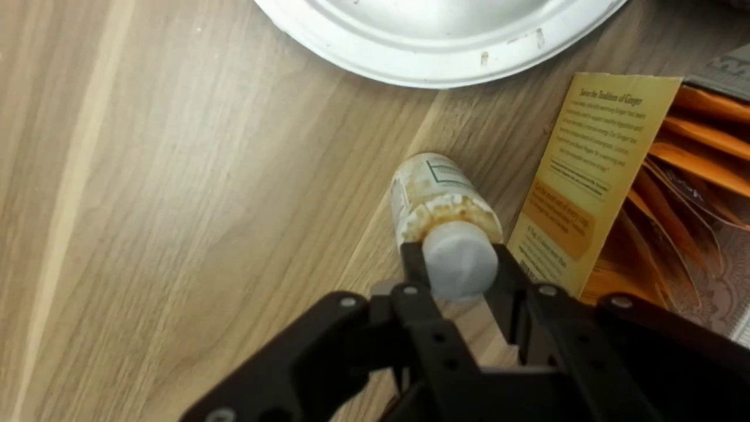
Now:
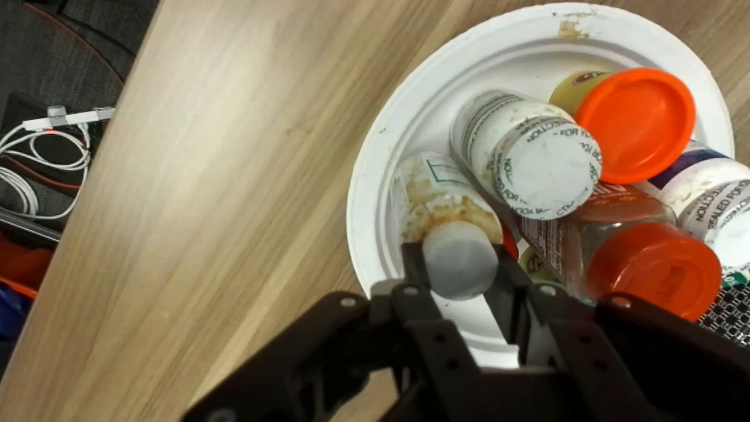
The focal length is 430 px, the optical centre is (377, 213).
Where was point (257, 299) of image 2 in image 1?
[106, 22]
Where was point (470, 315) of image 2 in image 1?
[392, 17]
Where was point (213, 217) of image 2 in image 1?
out of view
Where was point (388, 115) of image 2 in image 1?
out of view
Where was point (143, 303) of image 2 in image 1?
out of view
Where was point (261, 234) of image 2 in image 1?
out of view
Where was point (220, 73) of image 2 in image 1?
out of view
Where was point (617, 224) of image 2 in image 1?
out of view
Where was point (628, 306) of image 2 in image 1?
on the gripper
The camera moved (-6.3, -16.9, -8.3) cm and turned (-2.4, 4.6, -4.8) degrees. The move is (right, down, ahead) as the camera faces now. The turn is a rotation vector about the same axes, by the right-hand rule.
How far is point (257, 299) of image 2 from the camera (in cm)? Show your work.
In image 1: (106, 22)
Lens distortion: small
Without the rotation = (106, 22) rotated by (2.4, -4.6, 4.8) degrees = (68, -37)
Parallax in y = -37 − 299 = -336 px
Pixels from centre = -37 − 213 = -250 px
Depth = (focal length × move down − pixels from centre × move ahead) ÷ parallax = (430 × (-16.9) − (-250) × (-8.3)) ÷ (-336) = (-7267 − 2075) ÷ (-336) = -9342 ÷ (-336) = 27.8 cm
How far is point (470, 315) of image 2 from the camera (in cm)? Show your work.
In image 1: (392, 17)
Lens distortion: small
Without the rotation = (392, 17) rotated by (2.4, -4.6, 4.8) degrees = (375, -4)
Parallax in y = -4 − 315 = -319 px
Pixels from centre = -4 − 213 = -217 px
Depth = (focal length × move down − pixels from centre × move ahead) ÷ parallax = (430 × (-16.9) − (-217) × (-8.3)) ÷ (-319) = (-7267 − 1801.1) ÷ (-319) = -9068.1 ÷ (-319) = 28.4 cm
